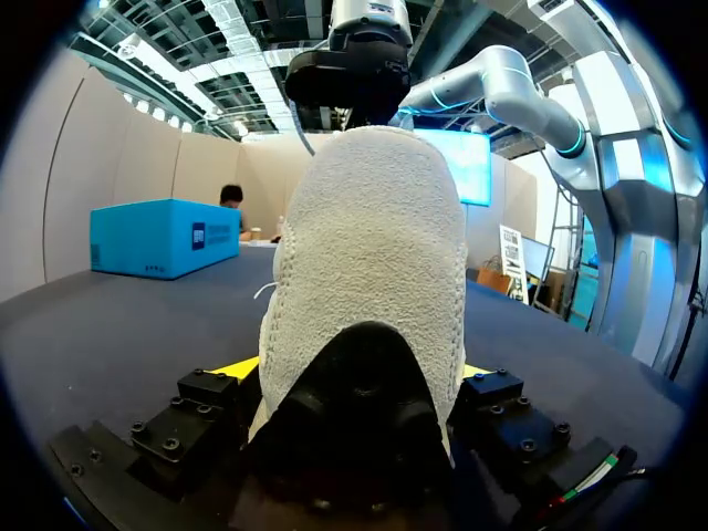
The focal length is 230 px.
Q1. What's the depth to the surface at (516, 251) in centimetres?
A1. about 201 cm

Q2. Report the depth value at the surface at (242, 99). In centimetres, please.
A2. about 368 cm

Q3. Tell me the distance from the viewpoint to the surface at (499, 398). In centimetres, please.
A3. about 6 cm

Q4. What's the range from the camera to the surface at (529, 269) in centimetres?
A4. about 201 cm

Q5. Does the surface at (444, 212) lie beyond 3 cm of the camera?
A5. yes

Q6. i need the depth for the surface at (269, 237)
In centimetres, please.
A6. about 241 cm

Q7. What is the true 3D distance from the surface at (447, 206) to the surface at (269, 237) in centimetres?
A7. about 254 cm

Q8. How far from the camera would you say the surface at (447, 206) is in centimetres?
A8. about 7 cm

